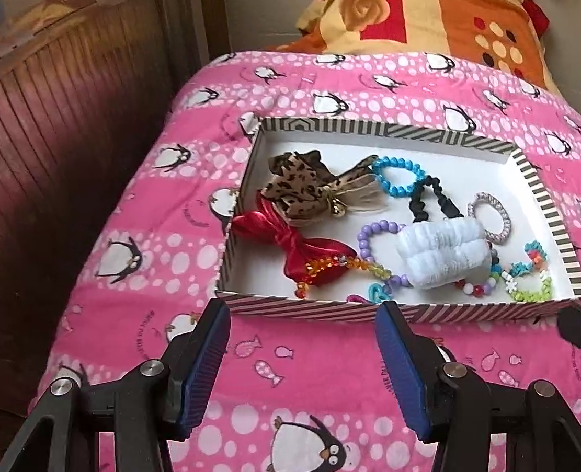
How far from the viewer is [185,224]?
30.0 cm

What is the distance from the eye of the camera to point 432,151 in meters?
0.36

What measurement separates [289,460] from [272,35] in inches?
34.67

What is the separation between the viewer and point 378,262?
0.27m

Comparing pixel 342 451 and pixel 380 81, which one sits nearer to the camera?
pixel 342 451

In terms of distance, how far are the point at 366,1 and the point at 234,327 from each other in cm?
61.6

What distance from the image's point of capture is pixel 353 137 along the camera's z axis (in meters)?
0.36

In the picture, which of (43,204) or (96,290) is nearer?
(96,290)

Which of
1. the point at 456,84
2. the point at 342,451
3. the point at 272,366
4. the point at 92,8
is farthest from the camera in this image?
the point at 456,84

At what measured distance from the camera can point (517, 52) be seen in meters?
0.46

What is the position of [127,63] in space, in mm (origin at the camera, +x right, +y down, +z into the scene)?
(-287, -298, 452)

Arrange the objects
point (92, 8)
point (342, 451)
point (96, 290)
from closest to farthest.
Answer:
point (342, 451) < point (96, 290) < point (92, 8)

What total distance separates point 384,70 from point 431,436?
53.2cm

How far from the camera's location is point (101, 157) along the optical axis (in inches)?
17.66

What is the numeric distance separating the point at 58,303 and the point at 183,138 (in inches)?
11.56

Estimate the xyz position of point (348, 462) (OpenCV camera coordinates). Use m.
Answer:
(0.037, 0.153, 0.176)

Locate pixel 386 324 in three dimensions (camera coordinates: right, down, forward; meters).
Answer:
(0.033, 0.031, 0.106)

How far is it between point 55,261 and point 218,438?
0.34 metres

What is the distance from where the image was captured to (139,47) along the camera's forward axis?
473 millimetres

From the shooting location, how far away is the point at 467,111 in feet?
1.33

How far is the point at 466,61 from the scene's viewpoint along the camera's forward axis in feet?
1.47

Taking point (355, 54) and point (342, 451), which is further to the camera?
point (355, 54)

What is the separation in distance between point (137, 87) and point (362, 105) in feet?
1.33
